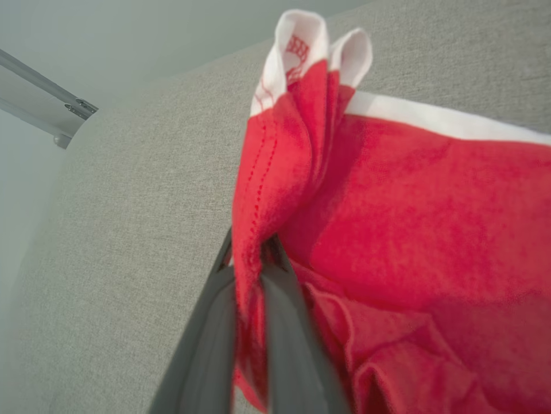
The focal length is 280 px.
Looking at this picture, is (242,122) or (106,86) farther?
(106,86)

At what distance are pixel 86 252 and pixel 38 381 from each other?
13.7 cm

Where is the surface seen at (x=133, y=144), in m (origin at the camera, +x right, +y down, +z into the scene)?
(-0.165, -0.073, 0.314)

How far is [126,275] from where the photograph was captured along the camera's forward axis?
23.6cm

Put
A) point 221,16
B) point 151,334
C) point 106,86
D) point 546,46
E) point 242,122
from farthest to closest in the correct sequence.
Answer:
point 106,86 → point 221,16 → point 242,122 → point 151,334 → point 546,46

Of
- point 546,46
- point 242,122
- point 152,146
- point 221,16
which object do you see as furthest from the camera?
point 221,16

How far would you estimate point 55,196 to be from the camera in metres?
0.382

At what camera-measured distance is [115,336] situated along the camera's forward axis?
8.57 inches

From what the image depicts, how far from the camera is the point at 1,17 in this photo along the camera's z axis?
1.768 feet

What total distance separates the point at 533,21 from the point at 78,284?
405mm

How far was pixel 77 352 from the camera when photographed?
23.6 cm

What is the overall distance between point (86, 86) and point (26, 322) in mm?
708

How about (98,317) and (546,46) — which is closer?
(546,46)

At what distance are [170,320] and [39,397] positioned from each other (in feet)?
0.642

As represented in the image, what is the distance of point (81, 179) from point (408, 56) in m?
0.384

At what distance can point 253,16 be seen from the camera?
0.516m

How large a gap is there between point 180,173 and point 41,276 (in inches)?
9.81

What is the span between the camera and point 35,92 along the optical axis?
0.755m

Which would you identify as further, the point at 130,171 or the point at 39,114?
the point at 39,114

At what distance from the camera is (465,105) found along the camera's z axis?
0.162 m

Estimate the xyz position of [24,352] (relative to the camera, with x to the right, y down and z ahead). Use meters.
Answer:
(-0.285, 0.167, 0.284)

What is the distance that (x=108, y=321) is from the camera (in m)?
0.227

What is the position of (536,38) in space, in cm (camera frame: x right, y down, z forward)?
(14.1, -9.1, 16.2)
